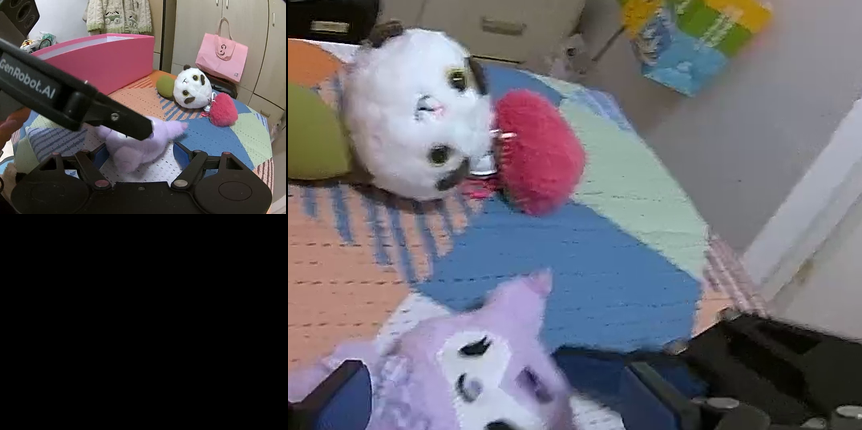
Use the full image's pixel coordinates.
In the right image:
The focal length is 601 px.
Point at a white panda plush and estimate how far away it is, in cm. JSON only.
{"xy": [414, 117], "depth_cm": 24.1}
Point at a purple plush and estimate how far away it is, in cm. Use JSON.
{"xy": [476, 429], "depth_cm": 15.5}
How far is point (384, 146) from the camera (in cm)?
24.5
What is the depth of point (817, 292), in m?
0.900
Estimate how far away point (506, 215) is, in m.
0.300
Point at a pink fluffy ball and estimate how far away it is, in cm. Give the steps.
Location: (539, 153)
Edges: (535, 215), (542, 96)
Span in the image = √((542 - 535)² + (215 - 96)²) = 119 px
Physical span ≈ 6.3 cm
Distance from the camera = focal length · physical span / span in the image = 601 · 6.3 / 119 = 31.8 cm
